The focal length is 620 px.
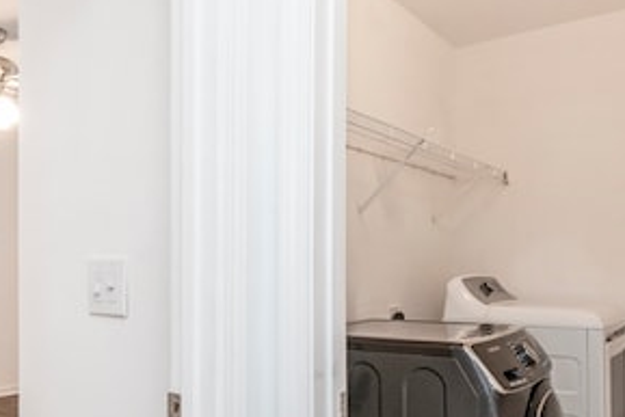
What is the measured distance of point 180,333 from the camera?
984 mm

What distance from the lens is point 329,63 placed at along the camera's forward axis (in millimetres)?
984

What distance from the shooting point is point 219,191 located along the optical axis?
0.94 metres

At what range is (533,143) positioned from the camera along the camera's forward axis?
3230 millimetres

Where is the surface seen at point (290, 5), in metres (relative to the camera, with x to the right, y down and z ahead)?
(-0.04, -0.29, 0.94)

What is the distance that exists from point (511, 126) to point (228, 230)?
8.71 ft

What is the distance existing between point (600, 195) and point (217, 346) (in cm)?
262

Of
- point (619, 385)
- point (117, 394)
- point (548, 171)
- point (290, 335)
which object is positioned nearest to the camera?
point (290, 335)

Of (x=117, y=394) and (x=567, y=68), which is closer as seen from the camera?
(x=117, y=394)

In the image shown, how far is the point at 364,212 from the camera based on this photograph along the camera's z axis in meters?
2.52

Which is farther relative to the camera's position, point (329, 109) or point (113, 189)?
point (113, 189)

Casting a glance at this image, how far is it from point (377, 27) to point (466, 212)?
43.7 inches

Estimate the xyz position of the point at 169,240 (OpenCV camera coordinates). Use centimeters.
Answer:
(-26, 6, 108)

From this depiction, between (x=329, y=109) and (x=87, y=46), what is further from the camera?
(x=87, y=46)

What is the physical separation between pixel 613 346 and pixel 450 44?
5.67ft

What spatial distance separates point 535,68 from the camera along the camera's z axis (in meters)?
3.26

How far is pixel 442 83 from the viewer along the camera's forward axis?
10.9 feet

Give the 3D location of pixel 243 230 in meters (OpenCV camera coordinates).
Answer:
(-0.11, 0.04, 0.91)

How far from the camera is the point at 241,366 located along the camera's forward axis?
2.96ft

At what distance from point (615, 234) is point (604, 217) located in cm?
9

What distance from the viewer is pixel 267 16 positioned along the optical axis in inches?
36.9

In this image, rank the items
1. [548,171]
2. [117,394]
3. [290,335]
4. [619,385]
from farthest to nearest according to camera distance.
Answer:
[548,171] → [619,385] → [117,394] → [290,335]

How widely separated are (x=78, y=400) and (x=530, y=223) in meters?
2.53
